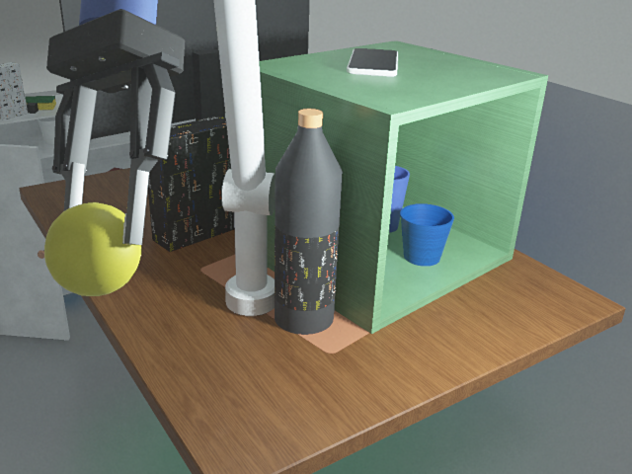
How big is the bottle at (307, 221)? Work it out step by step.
Real size ~ 31.6 cm
Edges: (305, 334), (310, 109)
Apparent size = sqrt((310 - 305)**2 + (334 - 109)**2) = 225 px
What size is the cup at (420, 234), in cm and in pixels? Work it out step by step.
Real size ~ 10.9 cm
Edges: (411, 263), (431, 204)
Apparent size = sqrt((431 - 411)**2 + (263 - 204)**2) = 62 px
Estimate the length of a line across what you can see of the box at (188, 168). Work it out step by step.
Real size ~ 20.7 cm
Edges: (184, 124), (195, 242)
Apparent size = sqrt((195 - 184)**2 + (242 - 124)**2) = 119 px
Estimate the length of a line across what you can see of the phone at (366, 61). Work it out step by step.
Real size ~ 7.3 cm
Edges: (350, 60), (397, 63)
Apparent size = sqrt((397 - 350)**2 + (63 - 60)**2) = 47 px
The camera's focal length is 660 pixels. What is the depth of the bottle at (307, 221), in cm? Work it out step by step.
Depth = focal length * real size / apparent size = 660 * 31.6 / 225 = 92.7 cm
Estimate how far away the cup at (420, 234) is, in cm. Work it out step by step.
Depth = focal length * real size / apparent size = 660 * 10.9 / 62 = 116.0 cm
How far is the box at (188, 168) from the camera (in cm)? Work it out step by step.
Depth = focal length * real size / apparent size = 660 * 20.7 / 119 = 114.8 cm
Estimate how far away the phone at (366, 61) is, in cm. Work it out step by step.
Depth = focal length * real size / apparent size = 660 * 7.3 / 47 = 102.5 cm
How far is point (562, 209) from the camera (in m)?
3.412
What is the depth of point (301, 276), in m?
0.890
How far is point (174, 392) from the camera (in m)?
0.818
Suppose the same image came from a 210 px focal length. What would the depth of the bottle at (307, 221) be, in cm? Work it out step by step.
Depth = focal length * real size / apparent size = 210 * 31.6 / 225 = 29.5 cm
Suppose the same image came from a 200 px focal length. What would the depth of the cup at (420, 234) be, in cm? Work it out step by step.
Depth = focal length * real size / apparent size = 200 * 10.9 / 62 = 35.2 cm
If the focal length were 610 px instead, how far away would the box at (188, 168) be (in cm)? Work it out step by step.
Depth = focal length * real size / apparent size = 610 * 20.7 / 119 = 106.1 cm
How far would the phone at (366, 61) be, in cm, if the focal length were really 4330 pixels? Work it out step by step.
Depth = focal length * real size / apparent size = 4330 * 7.3 / 47 = 672.5 cm
